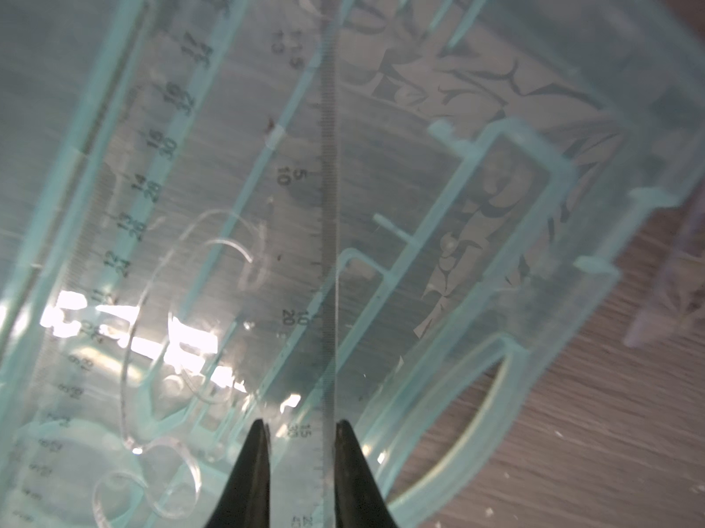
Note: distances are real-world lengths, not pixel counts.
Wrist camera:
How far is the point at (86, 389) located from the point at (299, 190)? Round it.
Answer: ~4 inches
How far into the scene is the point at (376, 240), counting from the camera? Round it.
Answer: ~4 inches
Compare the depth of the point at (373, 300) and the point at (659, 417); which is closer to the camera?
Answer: the point at (373, 300)
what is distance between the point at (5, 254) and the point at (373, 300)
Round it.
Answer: ~5 inches
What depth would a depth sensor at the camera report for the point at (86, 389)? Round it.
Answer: ~3 inches
